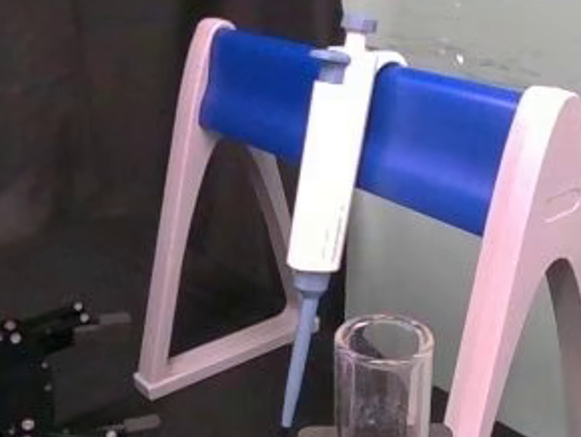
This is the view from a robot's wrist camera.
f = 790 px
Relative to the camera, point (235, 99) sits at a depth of 20.4 inches.
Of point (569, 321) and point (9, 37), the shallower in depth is point (569, 321).
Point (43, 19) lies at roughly 31.3 inches from the camera.
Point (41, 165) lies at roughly 33.8 inches from the camera.
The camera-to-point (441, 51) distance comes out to 34.1 inches.
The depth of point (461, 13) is 32.7 inches.
